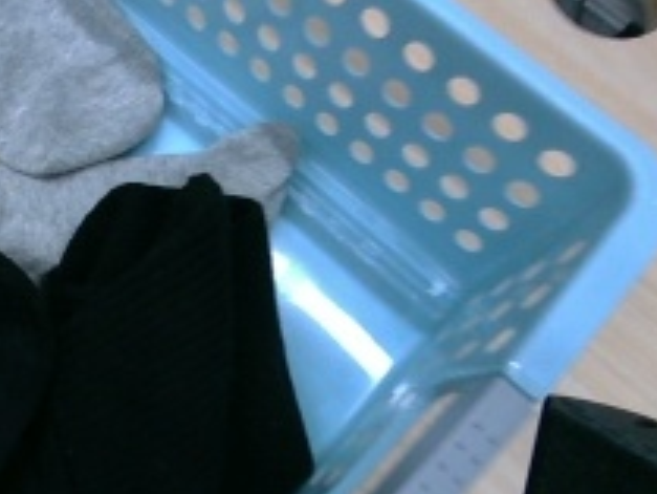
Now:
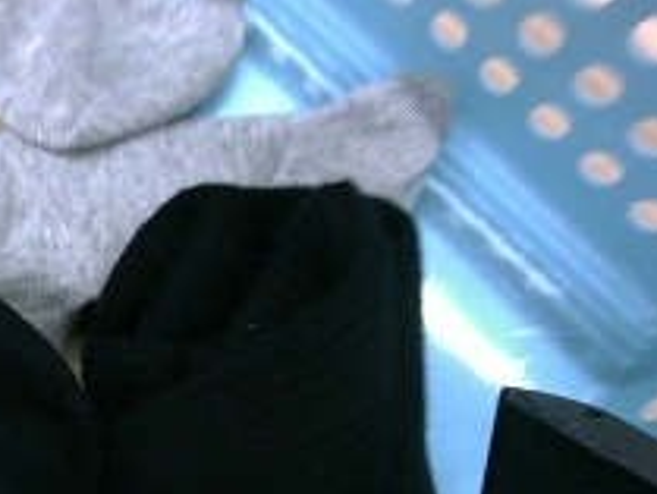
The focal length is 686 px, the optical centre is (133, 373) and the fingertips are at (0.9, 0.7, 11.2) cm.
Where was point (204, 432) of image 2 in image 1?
[118, 324]
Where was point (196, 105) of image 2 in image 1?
[130, 148]
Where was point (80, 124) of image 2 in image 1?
[50, 158]
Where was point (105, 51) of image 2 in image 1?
[68, 113]
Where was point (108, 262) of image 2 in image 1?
[66, 241]
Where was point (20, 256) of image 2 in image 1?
[8, 239]
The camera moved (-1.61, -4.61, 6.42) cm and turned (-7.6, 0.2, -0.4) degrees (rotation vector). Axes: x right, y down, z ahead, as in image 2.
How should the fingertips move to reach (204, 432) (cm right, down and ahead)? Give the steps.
Same point in image 1: (118, 324)
Lens distortion: small
Corrected for the turn = (118, 324) rotated by (7.6, -0.2, 0.4) degrees = (116, 231)
Parallax in y = 231 - 432 = -201 px
Pixels from centre = 231 - 373 = -142 px
Depth = (focal length * move down - pixels from centre * move ahead) / parallax = (686 * (-4.61) - (-142) * 6.42) / (-201) = (-3162.46 - (-911.64)) / (-201) = -2250.82 / (-201) = 11.2 cm
Right of the camera = (x - centre x) * depth / focal length = (204 - 133) * 11.2 / 686 = 1.2 cm
Down from the camera = (y - centre y) * depth / focal length = (432 - 373) * 11.2 / 686 = 1.0 cm
From the fingertips = (right, down, depth) - fingertips = (1.2, 1.0, 11.2) - (0.9, 0.7, 11.2) = (0.3, 0.3, 0.0) cm
Would the fingertips close on that exact spot? yes
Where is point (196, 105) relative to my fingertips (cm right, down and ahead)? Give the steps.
Same point in image 1: (130, 148)
Lens distortion: small
Corrected for the turn = (130, 148) rotated by (7.6, -0.2, 0.4) degrees = (129, 42)
Parallax in x = 129 - 196 = -67 px
Pixels from centre = 129 - 133 = -4 px
Depth = (focal length * move right - pixels from centre * move ahead) / parallax = (686 * (-1.61) - (-4) * 6.42) / (-67) = (-1104.46 - (-25.68)) / (-67) = -1078.78 / (-67) = 16.1 cm
Right of the camera = (x - centre x) * depth / focal length = (196 - 133) * 16.1 / 686 = 1.5 cm
Down from the camera = (y - centre y) * depth / focal length = (105 - 373) * 16.1 / 686 = -6.3 cm
From the fingertips = (right, down, depth) - fingertips = (1.5, -6.3, 16.1) - (0.9, 0.7, 11.2) = (0.6, -7.0, 4.9) cm
Would the fingertips close on that exact spot? no
